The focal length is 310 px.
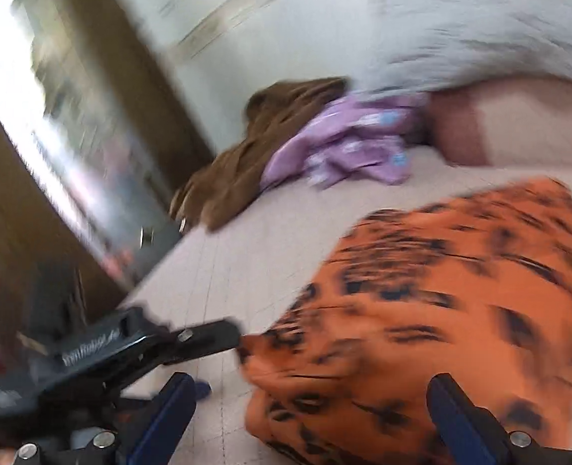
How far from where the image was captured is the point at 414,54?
1.286ft

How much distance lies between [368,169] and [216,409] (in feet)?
1.320

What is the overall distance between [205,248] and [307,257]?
0.868 feet

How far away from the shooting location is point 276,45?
33.51 inches

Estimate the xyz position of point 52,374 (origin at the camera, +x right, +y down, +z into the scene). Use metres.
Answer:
(-0.106, 0.056, 0.098)

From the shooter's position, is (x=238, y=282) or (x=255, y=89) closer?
(x=238, y=282)

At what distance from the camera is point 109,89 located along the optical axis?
852 mm

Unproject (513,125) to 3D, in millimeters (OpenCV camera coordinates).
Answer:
(352, -190, 376)

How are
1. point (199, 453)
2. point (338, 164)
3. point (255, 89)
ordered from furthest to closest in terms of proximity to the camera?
point (255, 89)
point (338, 164)
point (199, 453)

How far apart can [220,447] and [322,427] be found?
0.125m

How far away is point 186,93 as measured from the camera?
3.449 feet

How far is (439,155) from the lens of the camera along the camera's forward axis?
51.5 centimetres

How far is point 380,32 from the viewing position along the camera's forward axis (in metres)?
0.442

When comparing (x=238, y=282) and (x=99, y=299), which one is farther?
(x=99, y=299)

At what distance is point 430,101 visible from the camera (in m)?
0.491

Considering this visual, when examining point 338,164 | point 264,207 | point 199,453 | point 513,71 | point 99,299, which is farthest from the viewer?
point 99,299

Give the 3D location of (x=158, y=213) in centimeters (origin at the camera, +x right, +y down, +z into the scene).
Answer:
(-43.8, -7.9, 100.9)

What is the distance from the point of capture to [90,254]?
83.5 centimetres

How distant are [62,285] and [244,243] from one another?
0.382 meters

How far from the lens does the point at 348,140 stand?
0.489 meters

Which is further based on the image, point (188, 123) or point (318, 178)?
point (188, 123)

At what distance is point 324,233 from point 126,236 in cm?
75.5

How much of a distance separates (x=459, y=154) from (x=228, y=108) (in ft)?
2.963
